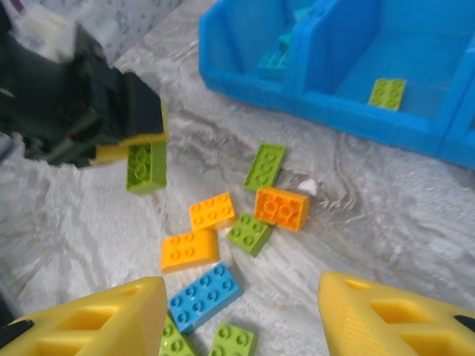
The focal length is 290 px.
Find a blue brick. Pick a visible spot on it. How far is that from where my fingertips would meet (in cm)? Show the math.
Where the fingertips would meet: at (241, 288), depth ≈ 9.3 cm
Blue brick: at (217, 288), depth ≈ 26.3 cm
Ahead = object depth - fingertip depth = 26.3 - 9.3 = 17.0 cm
Right of the fingertips ≈ -2.1 cm
Down from the fingertips ≈ 6.5 cm
Total distance = sqrt(ahead^2 + right^2 + down^2) = sqrt(17.0^2 + (-2.1)^2 + 6.5^2) = 18.3 cm
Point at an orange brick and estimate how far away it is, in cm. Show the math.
Pixel: (213, 214)
Edges: (190, 220), (233, 208)
Size in pixels = sqrt((233 - 190)^2 + (220 - 208)^2) = 45 px
Actual size ≈ 4.8 cm
Distance from the camera = focal length * actual size / size in pixels = 290 * 4.8 / 45 = 30.9 cm
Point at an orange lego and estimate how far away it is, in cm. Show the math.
Pixel: (283, 208)
Edges: (255, 202), (307, 215)
Size in pixels = sqrt((307 - 255)^2 + (215 - 202)^2) = 54 px
Actual size ≈ 5.2 cm
Distance from the camera = focal length * actual size / size in pixels = 290 * 5.2 / 54 = 27.9 cm
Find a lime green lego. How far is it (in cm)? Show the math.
Pixel: (388, 90)
Edges: (373, 89), (402, 96)
Size in pixels = sqrt((402 - 373)^2 + (96 - 89)^2) = 30 px
Actual size ≈ 3.2 cm
Distance from the camera = focal length * actual size / size in pixels = 290 * 3.2 / 30 = 30.9 cm
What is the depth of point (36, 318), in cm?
6.6
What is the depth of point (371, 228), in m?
0.27
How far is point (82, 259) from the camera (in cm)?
35.0
